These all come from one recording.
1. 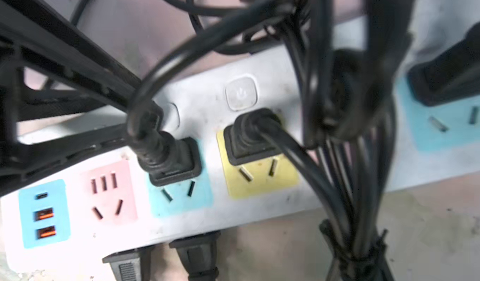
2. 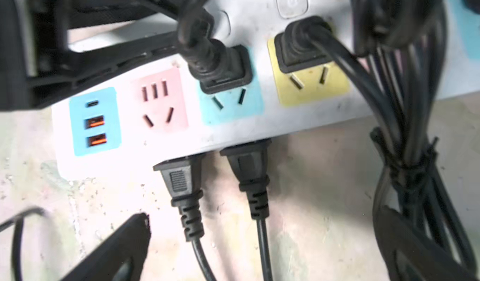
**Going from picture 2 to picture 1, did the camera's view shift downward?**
No.

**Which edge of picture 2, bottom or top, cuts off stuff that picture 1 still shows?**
Top.

